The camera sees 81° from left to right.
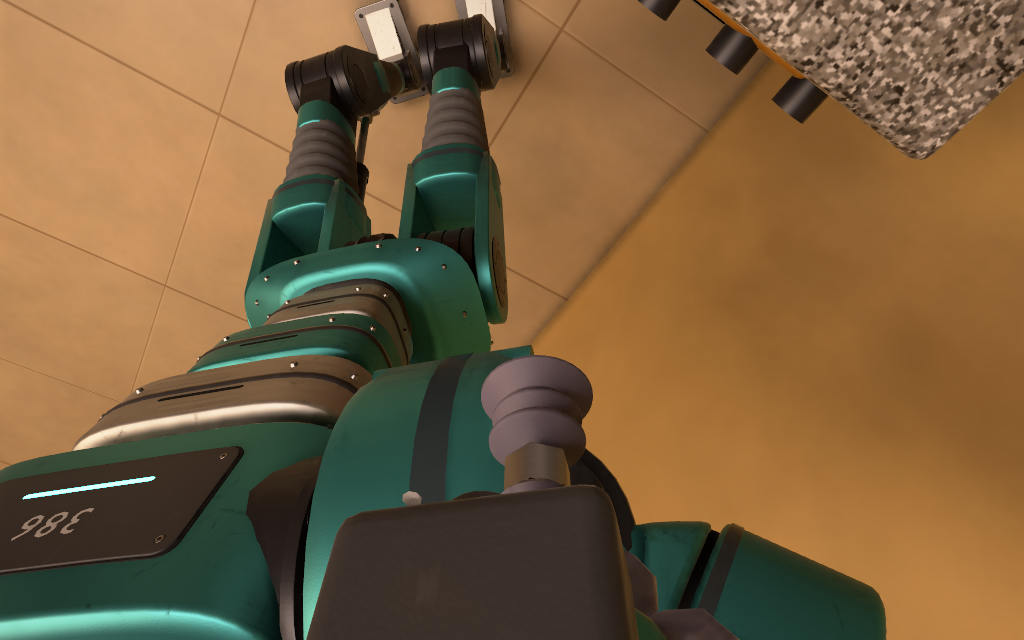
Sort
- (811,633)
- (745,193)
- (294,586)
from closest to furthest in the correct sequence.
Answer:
1. (811,633)
2. (294,586)
3. (745,193)

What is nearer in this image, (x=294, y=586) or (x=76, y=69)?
(x=294, y=586)

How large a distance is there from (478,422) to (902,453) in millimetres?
618

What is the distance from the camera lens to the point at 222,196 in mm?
1470

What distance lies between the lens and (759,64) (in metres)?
1.26

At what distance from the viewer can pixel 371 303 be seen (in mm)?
508

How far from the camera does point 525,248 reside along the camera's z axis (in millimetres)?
1541

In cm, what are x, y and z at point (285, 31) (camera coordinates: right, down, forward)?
(-46.6, -59.4, 123.8)

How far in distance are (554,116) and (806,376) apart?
0.81 metres

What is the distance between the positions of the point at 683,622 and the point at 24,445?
2635 mm

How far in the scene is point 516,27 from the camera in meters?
1.22

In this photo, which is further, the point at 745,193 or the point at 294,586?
the point at 745,193

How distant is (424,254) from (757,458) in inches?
21.18

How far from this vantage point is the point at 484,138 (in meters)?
0.74

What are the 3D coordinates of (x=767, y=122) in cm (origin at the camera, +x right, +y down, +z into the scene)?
(49.0, -37.9, 115.3)

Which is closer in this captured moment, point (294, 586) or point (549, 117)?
point (294, 586)

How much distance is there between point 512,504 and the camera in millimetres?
64

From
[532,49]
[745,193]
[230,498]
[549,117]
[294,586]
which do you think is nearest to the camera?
[294,586]

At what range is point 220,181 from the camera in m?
1.45

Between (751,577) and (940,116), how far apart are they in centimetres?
37.0

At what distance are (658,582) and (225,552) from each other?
157 mm

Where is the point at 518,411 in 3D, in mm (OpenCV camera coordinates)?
(1, 18, 118)

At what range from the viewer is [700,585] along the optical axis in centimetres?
19.9
